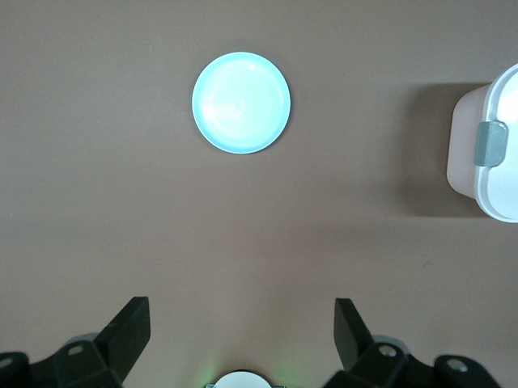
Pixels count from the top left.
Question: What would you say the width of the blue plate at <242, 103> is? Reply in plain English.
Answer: Maybe 7.4 in.

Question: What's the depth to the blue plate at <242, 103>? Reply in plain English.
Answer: Close to 23.6 in.

